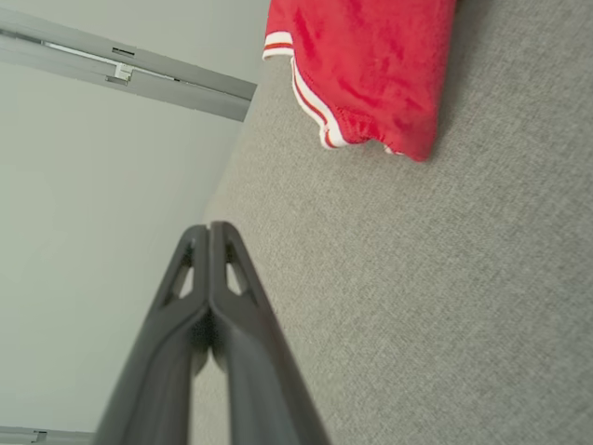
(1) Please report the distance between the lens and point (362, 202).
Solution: 8.9 in.
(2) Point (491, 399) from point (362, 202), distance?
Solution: 3.7 in.
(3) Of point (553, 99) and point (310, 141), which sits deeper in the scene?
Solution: Point (310, 141).
